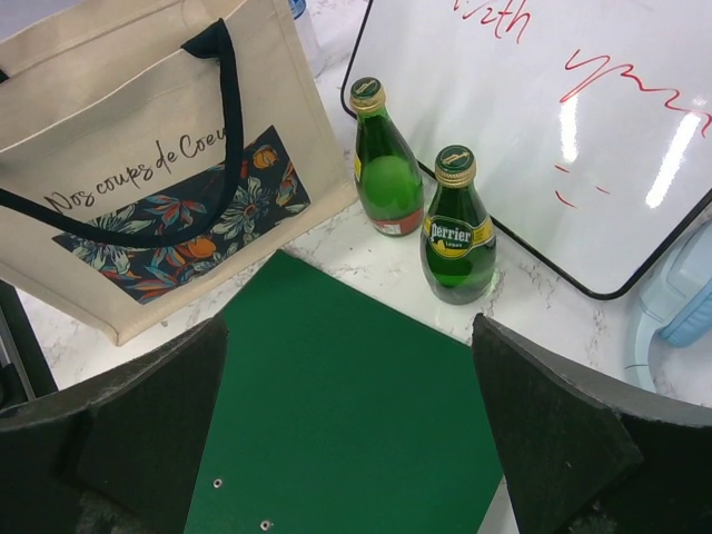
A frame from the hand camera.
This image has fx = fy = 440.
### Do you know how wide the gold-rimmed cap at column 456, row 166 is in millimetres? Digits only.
26

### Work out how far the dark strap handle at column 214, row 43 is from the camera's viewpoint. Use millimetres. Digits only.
306

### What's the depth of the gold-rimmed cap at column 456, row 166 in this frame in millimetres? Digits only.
290

